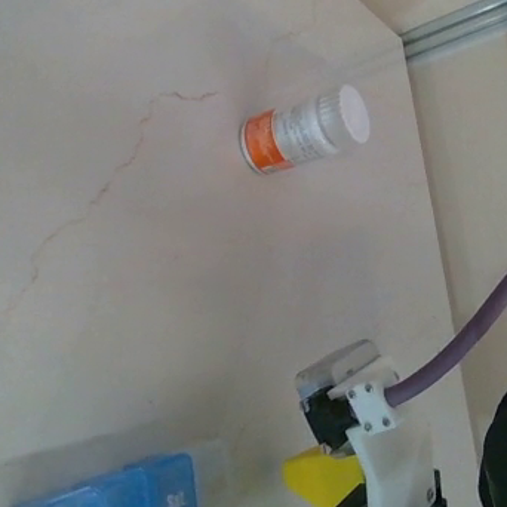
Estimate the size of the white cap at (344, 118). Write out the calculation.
True size: about 3.6 cm
Endpoints: (333, 91), (355, 143)
Apparent size = sqrt((355 - 333)^2 + (143 - 91)^2) = 56 px
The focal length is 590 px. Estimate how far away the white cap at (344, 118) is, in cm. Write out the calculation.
Distance from the camera = focal length * true size / apparent size = 590 * 3.6 / 56 = 37.9 cm
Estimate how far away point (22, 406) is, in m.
0.24
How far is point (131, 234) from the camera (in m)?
0.31
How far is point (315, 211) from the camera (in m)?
0.48
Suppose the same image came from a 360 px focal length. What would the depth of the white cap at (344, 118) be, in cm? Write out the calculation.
Distance from the camera = focal length * true size / apparent size = 360 * 3.6 / 56 = 23.1 cm
